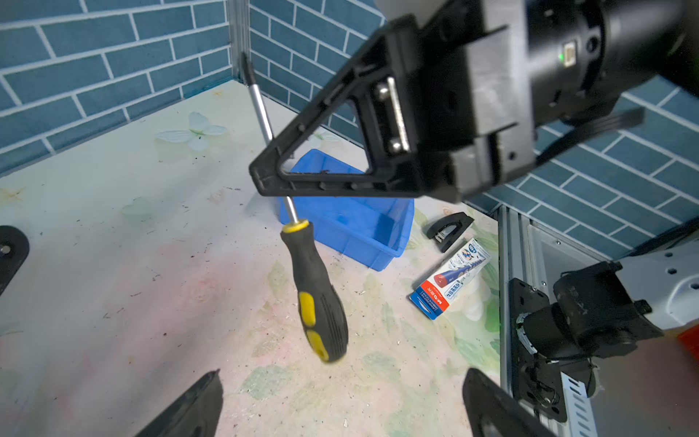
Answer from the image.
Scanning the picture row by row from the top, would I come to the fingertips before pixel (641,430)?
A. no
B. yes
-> B
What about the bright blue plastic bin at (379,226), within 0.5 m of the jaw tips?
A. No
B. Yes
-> B
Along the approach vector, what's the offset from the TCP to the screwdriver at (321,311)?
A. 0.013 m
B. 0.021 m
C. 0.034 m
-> C
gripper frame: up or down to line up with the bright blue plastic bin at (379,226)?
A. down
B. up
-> A
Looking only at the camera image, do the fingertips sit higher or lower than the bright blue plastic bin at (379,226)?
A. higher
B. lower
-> B
